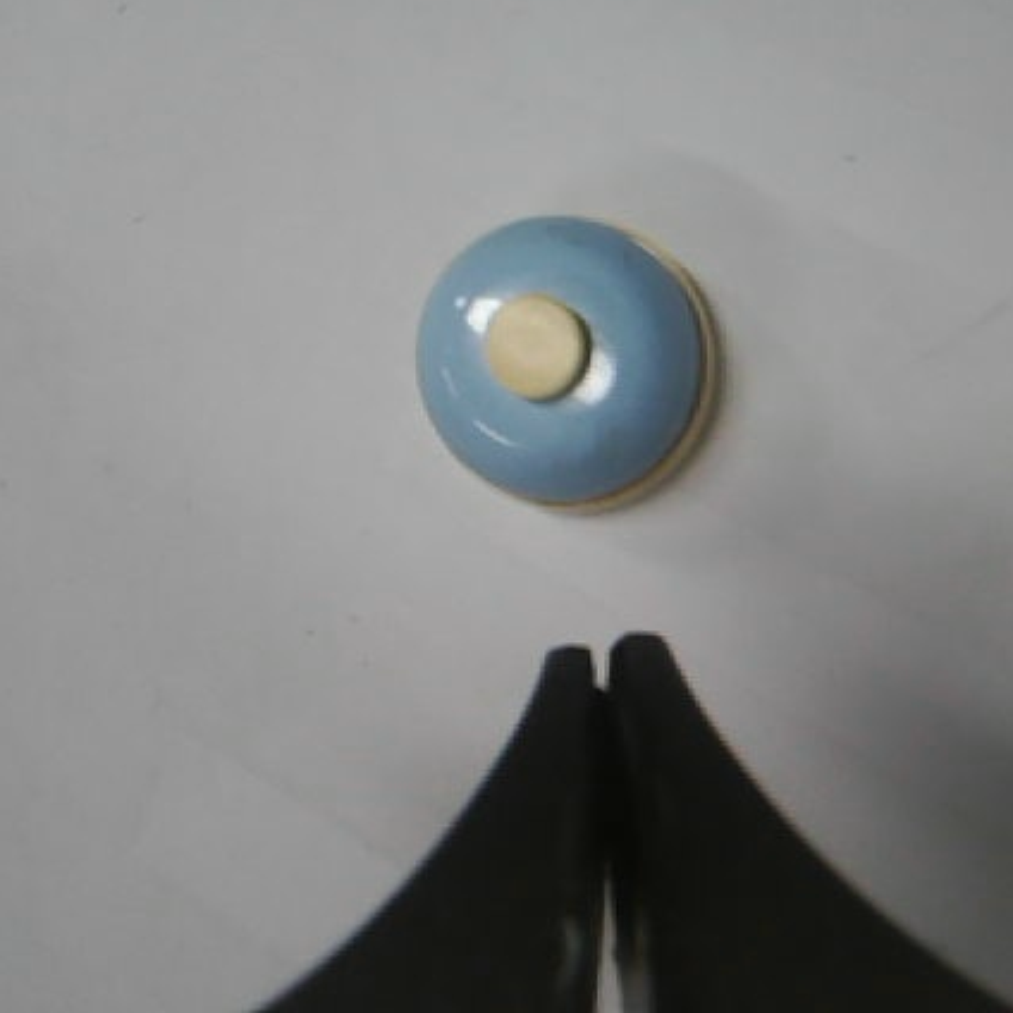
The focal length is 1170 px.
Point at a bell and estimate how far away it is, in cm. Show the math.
Pixel: (562, 366)
Edges: (416, 363), (715, 363)
Size in the image = 715 - 416 = 299 px
Actual size ≈ 6.5 cm
Distance = focal length · actual size / size in the image = 1170 · 6.5 / 299 = 25.4 cm
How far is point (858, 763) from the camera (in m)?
0.254
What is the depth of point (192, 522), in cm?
27.9
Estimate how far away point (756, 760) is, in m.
0.257
